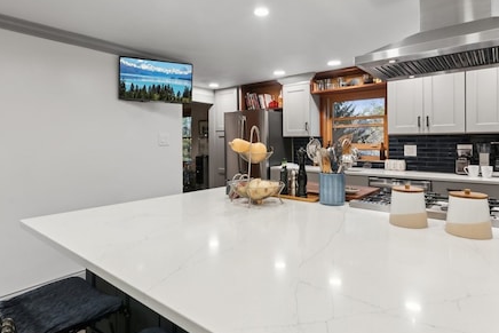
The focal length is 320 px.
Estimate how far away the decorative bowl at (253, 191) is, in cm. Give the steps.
Edges: (230, 185), (280, 193)
True size ≈ 26.8 cm
Size in the image = √((280 - 230)² + (193 - 185)²) = 51 px
Depth = focal length × true size / size in the image = 320 × 26.8 / 51 = 168.2 cm
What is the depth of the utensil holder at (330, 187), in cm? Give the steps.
Edges: (332, 172), (332, 205)
True size ≈ 17.6 cm
Size in the image = 205 - 172 = 33 px
Depth = focal length × true size / size in the image = 320 × 17.6 / 33 = 170.7 cm
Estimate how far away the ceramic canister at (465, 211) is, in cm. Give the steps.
Edges: (468, 189), (468, 239)
True size ≈ 17.6 cm
Size in the image = 239 - 189 = 50 px
Depth = focal length × true size / size in the image = 320 × 17.6 / 50 = 112.6 cm
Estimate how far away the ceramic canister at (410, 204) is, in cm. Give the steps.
Edges: (409, 185), (409, 228)
True size ≈ 17.4 cm
Size in the image = 228 - 185 = 43 px
Depth = focal length × true size / size in the image = 320 × 17.4 / 43 = 129.5 cm
